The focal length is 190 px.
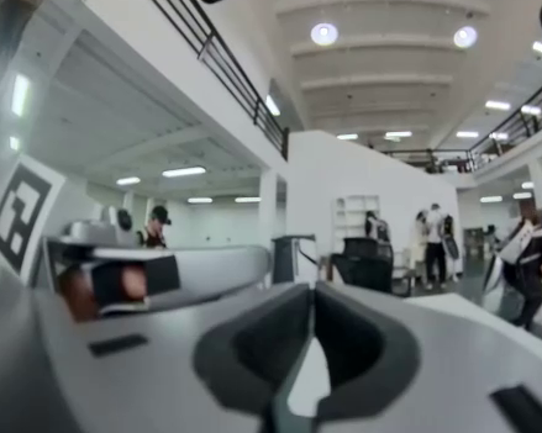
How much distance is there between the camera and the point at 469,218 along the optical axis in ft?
10.574

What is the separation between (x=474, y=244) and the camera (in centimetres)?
310.5

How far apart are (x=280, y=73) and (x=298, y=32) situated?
130.9cm

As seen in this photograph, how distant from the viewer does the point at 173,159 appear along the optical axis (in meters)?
3.747

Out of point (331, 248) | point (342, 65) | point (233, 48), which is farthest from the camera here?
point (342, 65)

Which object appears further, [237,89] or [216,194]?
[216,194]

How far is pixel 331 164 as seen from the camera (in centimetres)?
372.7

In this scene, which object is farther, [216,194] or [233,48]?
[216,194]

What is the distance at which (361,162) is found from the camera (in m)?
3.490

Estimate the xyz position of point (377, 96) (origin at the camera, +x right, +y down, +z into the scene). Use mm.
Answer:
(3375, -3959, 4655)

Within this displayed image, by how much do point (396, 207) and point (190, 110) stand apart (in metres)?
3.743

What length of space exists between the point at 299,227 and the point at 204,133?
2488 mm

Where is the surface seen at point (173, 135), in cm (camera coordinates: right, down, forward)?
(-154.2, -119.7, 262.3)

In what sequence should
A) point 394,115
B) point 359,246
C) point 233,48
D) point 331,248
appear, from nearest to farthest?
point 359,246
point 233,48
point 331,248
point 394,115

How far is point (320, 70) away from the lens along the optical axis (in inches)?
173.30

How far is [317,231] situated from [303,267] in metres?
1.137

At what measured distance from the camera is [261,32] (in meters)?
2.898

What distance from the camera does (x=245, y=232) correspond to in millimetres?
5386

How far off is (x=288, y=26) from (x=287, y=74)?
1.278 m

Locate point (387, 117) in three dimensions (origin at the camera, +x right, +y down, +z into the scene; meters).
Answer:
(4.254, -3.706, 5.426)

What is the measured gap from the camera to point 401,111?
4.917 metres

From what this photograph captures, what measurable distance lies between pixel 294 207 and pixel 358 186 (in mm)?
1428

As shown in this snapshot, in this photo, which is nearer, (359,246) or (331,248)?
(359,246)
